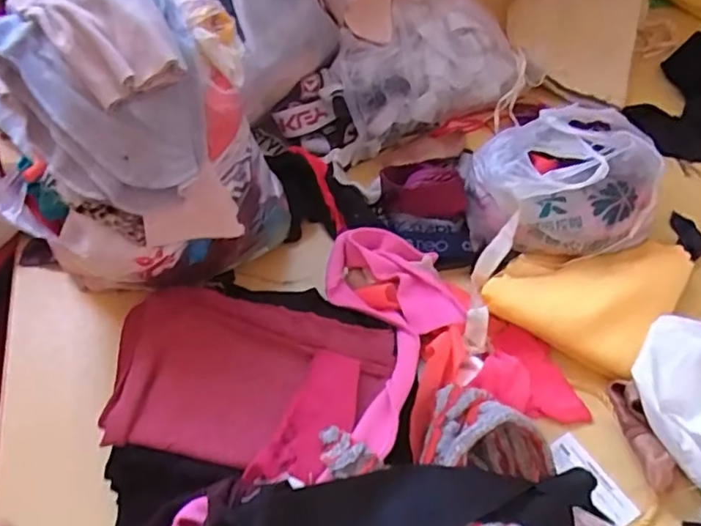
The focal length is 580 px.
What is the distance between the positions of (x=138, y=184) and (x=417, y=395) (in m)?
0.32

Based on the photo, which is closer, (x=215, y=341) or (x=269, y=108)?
(x=215, y=341)

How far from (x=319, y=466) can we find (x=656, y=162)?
0.48 m

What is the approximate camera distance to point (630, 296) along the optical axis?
0.67 meters

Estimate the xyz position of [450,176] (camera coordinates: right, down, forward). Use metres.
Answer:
(0.120, -0.106, 0.722)

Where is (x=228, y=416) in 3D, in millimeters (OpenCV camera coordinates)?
(-113, 143, 531)

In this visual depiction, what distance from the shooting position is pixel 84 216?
51.7 centimetres

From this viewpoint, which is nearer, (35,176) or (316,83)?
(35,176)

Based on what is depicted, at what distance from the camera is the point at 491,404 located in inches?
21.19

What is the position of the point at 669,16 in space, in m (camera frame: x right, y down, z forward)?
(0.540, -0.420, 1.043)

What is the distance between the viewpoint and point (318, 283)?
2.346 feet

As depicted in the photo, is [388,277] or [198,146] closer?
[198,146]

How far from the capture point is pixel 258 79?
0.76m

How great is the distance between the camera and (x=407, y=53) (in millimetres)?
838

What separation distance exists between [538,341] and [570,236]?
12.2 centimetres

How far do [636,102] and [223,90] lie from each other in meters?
0.66

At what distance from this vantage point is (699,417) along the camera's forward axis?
596 mm

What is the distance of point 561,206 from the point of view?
0.66 metres

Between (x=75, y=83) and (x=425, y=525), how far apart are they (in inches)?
18.13

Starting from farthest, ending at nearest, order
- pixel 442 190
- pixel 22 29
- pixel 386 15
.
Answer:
pixel 386 15 → pixel 442 190 → pixel 22 29

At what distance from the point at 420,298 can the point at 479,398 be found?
0.447ft

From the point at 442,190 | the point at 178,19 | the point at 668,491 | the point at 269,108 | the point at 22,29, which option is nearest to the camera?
the point at 22,29

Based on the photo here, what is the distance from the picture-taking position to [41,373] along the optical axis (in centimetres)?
63.7
